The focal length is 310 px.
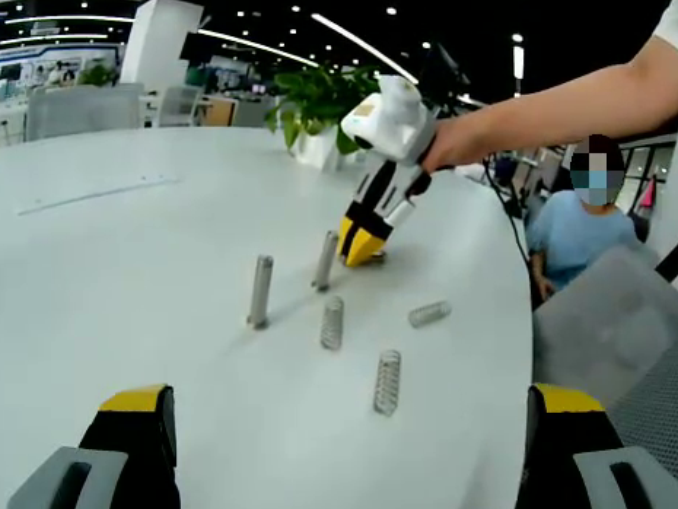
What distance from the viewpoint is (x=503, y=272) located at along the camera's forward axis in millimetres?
472

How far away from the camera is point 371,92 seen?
2.141ft

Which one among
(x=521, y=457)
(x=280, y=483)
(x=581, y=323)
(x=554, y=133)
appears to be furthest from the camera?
(x=581, y=323)

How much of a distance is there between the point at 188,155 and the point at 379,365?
0.624 metres

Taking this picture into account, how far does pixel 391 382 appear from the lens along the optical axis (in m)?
0.200

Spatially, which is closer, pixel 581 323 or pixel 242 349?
pixel 242 349

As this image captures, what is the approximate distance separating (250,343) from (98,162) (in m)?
0.543

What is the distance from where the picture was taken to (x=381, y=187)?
13.11 inches

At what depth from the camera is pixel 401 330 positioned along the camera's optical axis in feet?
0.879

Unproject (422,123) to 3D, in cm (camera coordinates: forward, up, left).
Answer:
(26.7, 12.4, -7.8)

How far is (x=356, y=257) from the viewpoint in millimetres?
332

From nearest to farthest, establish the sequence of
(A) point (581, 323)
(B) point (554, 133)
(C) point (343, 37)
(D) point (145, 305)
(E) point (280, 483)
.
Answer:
(E) point (280, 483) → (D) point (145, 305) → (B) point (554, 133) → (A) point (581, 323) → (C) point (343, 37)

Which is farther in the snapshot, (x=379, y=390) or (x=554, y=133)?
(x=554, y=133)

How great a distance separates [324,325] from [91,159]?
0.605 m

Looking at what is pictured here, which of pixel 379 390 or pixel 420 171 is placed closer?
pixel 379 390

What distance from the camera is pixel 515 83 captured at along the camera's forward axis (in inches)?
165.64

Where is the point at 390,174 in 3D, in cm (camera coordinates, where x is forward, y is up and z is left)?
(33.1, 8.9, -5.6)

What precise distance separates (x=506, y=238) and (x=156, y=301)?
2.418ft

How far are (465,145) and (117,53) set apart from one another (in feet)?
22.731

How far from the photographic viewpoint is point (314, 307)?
268 mm

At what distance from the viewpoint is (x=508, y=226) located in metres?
0.823

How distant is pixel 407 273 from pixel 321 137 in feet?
1.625

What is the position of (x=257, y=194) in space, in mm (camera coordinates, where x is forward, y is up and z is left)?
(488, 98, 133)
